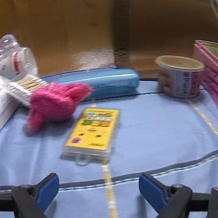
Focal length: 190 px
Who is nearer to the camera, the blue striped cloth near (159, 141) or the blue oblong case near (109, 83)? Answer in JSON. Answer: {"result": "blue striped cloth"}
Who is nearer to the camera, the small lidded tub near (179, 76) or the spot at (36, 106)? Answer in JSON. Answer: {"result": "spot at (36, 106)"}
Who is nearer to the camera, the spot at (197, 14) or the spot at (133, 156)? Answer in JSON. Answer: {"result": "spot at (133, 156)"}
